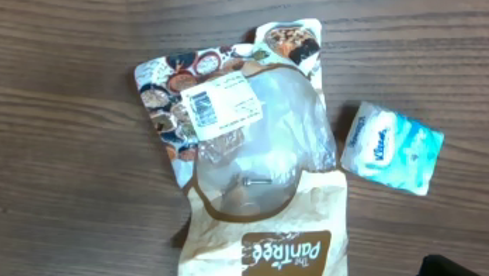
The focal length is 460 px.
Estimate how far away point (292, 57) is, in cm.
35.4
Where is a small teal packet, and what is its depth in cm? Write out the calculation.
Location: (391, 154)
Opposite edges: (348, 133), (434, 165)
Size in pixels = sqrt((434 - 348)^2 + (165 - 133)^2) = 92 px
Physical size ≈ 7.1 cm
Depth = focal length * physical size / size in pixels = 460 * 7.1 / 92 = 35.5 cm
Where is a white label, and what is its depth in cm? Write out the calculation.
Location: (222, 103)
Opposite edges: (191, 117), (253, 92)
Size in pixels = sqrt((253 - 191)^2 + (117 - 92)^2) = 67 px
Physical size ≈ 4.8 cm
Depth = focal length * physical size / size in pixels = 460 * 4.8 / 67 = 33.0 cm
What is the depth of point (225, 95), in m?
0.318
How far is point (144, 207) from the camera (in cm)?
36.9
